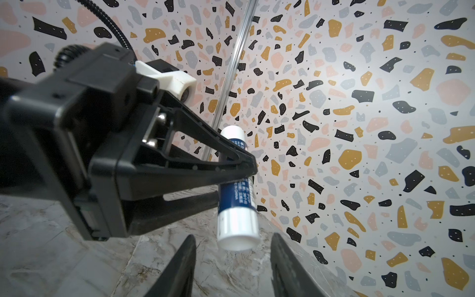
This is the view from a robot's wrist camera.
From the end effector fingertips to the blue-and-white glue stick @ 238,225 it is 1.1 centimetres.
